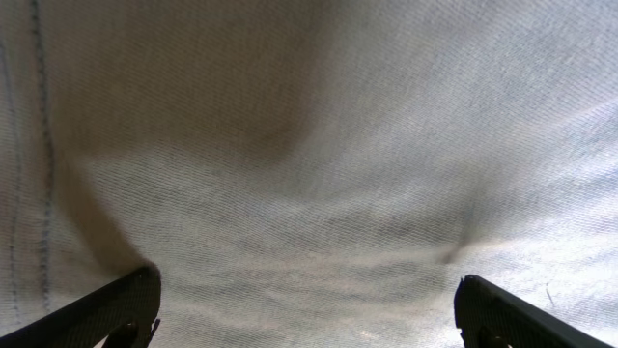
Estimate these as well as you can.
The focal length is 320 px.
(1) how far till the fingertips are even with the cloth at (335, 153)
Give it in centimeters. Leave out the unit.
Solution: 0.5
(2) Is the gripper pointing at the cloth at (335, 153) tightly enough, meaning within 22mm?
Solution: Nope.
